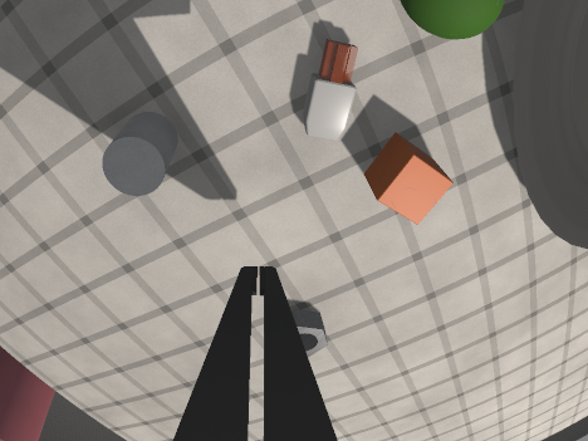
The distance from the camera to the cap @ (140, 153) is 0.14 metres.
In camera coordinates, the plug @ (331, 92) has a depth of 0.15 metres.
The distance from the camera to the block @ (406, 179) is 0.16 metres.
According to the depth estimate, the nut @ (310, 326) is 0.22 metres from the camera.
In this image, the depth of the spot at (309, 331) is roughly 0.22 metres.
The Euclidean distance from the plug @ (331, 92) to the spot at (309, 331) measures 0.13 metres.
